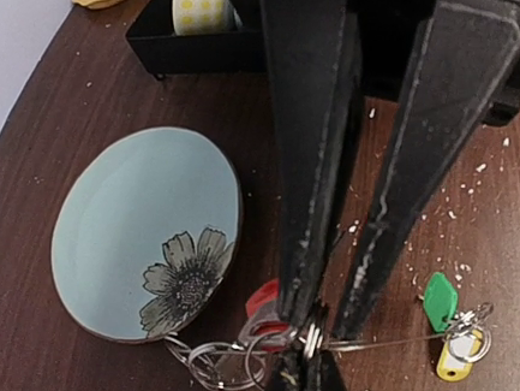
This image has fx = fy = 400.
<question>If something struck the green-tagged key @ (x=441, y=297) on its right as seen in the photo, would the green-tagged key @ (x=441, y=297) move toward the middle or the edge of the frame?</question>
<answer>the middle</answer>
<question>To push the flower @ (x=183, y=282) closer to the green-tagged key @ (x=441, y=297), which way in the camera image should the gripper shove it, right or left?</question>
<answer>right</answer>
